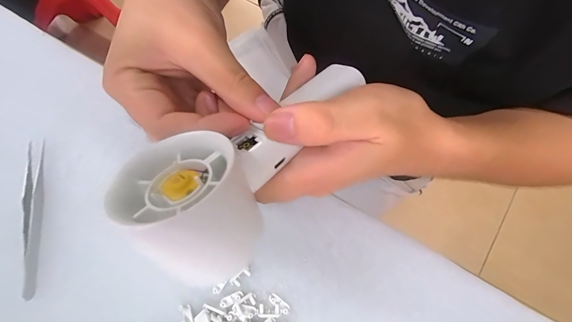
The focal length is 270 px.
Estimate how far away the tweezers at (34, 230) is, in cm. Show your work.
Opposite edges: (33, 142), (30, 300)
Actual size across the line of sight ≈ 12.9 cm
Size in the image = sqrt((33 - 30)^2 + (300 - 142)^2) = 158 px
Distance = focal length * actual size / size in the image = 270 * 12.9 / 158 = 22.0 cm
